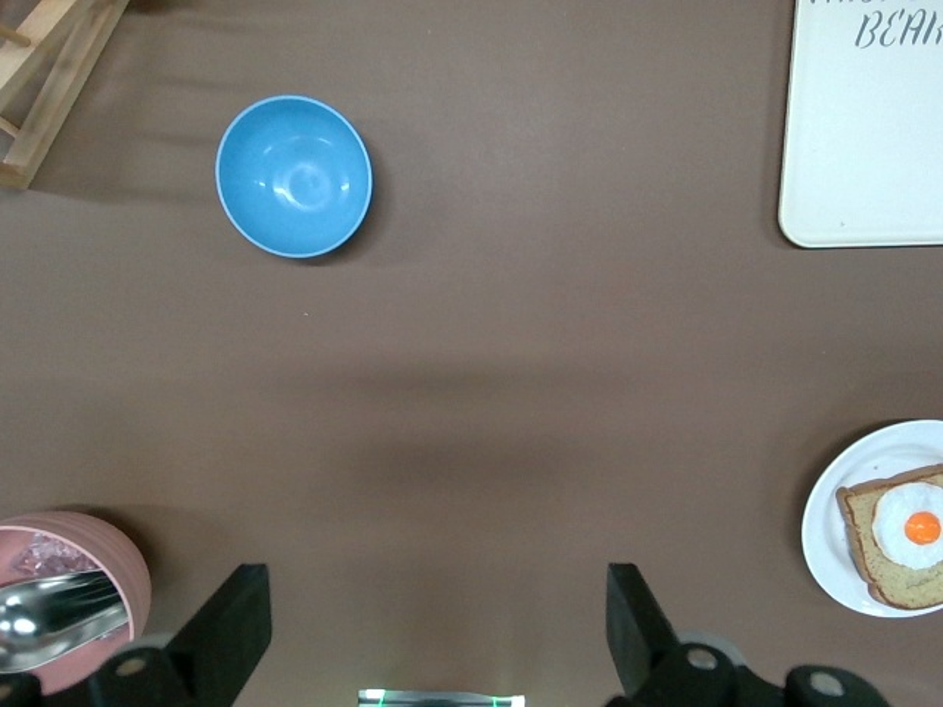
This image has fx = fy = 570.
Prompt: In this picture, how far from the camera is the plate? No need to be exact. Tell me briefly.
Response: Roughly 604 mm.

Prompt: 200 mm of clearance, enough for the blue bowl?
Response: yes

Prompt: The blue bowl at (293,176) and the plate at (831,553): distance? No need to be exact. Tell me briefly.
Response: About 672 mm, straight-line.

Prompt: How far back from the lens is the pink cup? No need to be exact. Answer in a sentence.
Response: It's about 561 mm away.

